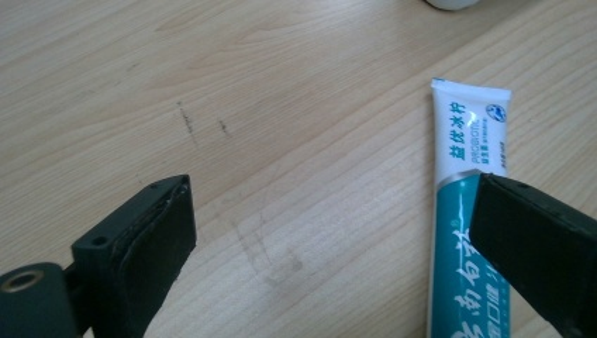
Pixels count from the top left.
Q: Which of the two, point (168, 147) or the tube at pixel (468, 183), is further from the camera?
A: Point (168, 147)
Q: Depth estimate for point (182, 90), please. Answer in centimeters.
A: 22.3 cm
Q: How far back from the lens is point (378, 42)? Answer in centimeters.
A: 21.9 cm
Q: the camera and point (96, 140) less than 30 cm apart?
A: Yes
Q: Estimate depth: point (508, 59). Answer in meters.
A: 0.201 m
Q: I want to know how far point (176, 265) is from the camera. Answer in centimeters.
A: 8.3 cm
